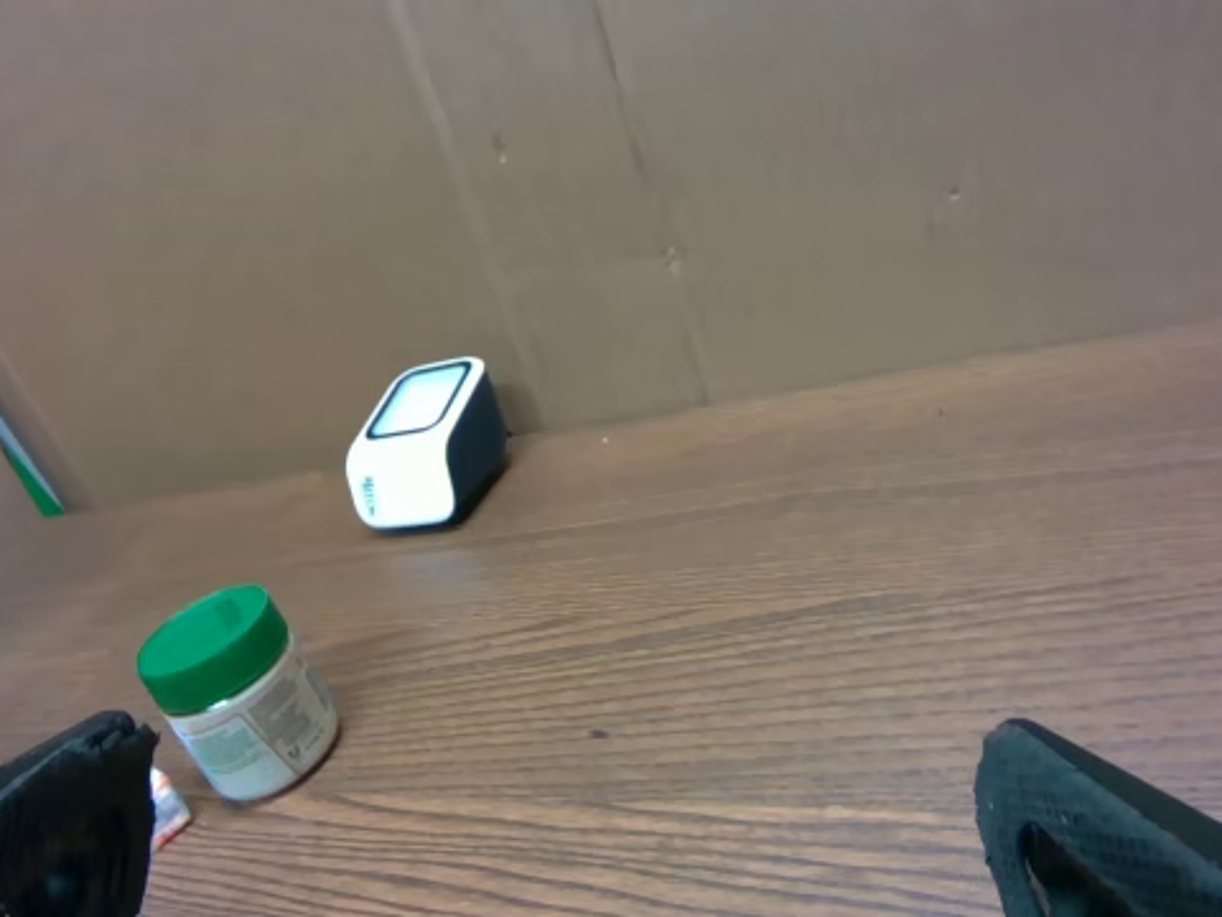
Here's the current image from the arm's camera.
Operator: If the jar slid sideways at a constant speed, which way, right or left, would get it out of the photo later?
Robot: right
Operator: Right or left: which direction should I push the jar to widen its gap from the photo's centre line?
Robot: left
